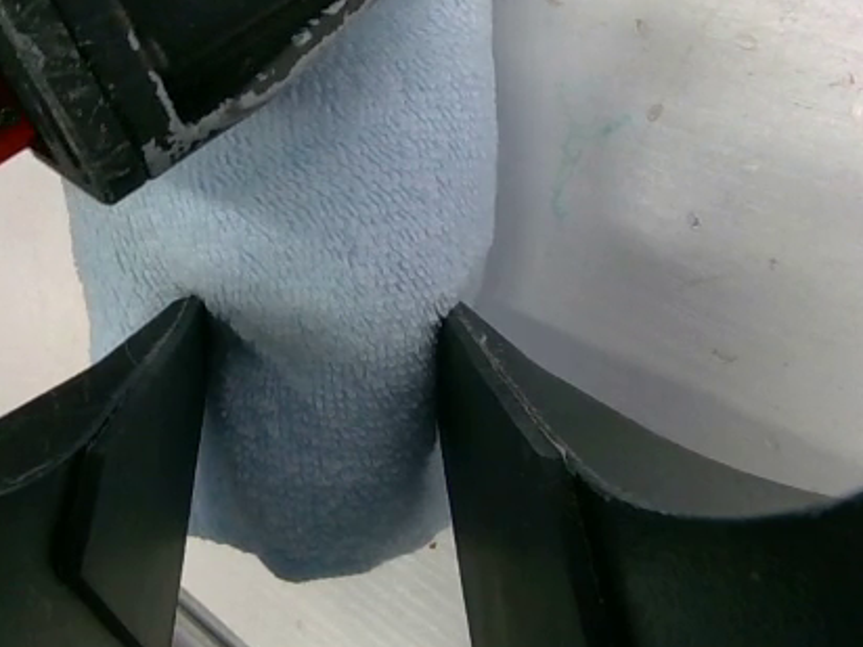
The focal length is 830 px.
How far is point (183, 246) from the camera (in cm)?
13.9
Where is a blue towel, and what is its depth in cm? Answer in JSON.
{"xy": [332, 225], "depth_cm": 13.0}
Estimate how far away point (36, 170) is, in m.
0.257
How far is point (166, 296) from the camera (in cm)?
14.3
